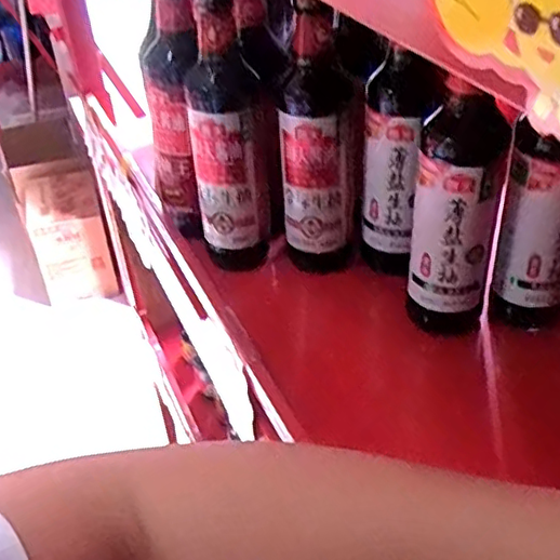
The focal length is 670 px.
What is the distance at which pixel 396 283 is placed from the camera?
2.072 feet

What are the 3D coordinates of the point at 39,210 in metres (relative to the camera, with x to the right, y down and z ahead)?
(-0.739, -0.213, 2.123)

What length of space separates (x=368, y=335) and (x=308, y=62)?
0.266m

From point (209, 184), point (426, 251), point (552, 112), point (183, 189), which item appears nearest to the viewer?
point (552, 112)

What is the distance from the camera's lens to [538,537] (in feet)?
0.887

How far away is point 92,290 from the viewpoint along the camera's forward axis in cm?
203.0

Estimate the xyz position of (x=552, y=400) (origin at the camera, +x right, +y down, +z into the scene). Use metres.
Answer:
(0.249, 0.110, 0.596)

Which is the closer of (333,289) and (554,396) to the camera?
(554,396)

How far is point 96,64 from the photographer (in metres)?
0.897

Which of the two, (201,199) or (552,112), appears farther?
(201,199)

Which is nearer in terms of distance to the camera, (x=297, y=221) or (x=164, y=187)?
(x=297, y=221)

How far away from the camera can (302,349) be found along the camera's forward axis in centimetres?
70.9

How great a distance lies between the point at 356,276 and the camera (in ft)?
2.107

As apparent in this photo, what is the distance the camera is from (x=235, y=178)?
583 mm

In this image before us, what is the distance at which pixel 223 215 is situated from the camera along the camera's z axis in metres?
0.591

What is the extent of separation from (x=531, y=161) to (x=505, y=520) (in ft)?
0.943

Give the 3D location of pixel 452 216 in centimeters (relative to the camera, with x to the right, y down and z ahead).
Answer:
(12.5, -4.6, 48.4)

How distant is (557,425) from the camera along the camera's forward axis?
23.83 inches

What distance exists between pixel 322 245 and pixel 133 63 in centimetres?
44.9

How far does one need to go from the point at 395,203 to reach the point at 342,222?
0.053 m

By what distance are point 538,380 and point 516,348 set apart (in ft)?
0.123

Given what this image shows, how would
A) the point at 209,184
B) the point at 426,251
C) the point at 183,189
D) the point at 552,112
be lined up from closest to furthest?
the point at 552,112 → the point at 426,251 → the point at 209,184 → the point at 183,189

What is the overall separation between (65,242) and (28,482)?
1.775m
